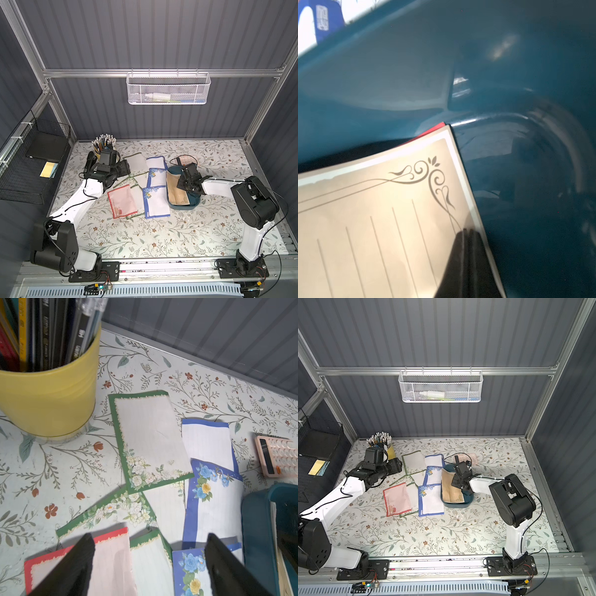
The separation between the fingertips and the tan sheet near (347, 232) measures 6.5 cm.
